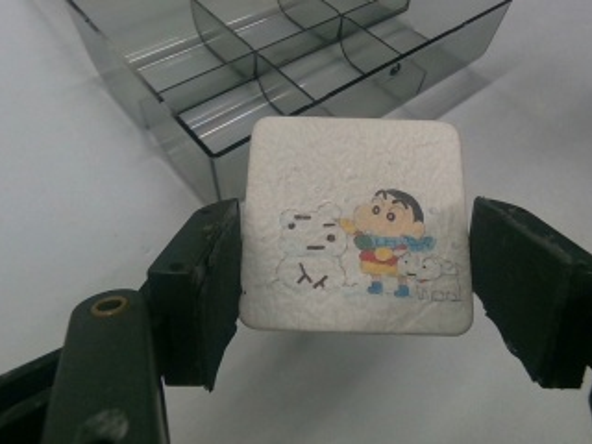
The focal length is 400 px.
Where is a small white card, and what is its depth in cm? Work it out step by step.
Pixel: (356, 259)
Opposite edges: (355, 330), (361, 119)
Span in the image = √((361 − 355)² + (330 − 119)²) = 211 px
Actual span ≈ 5.0 cm
Distance from the camera = focal length × actual span ÷ span in the image = 400 × 5.0 ÷ 211 = 9.5 cm
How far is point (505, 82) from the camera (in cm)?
24.1
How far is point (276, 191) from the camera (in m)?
0.094
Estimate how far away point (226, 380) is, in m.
0.137
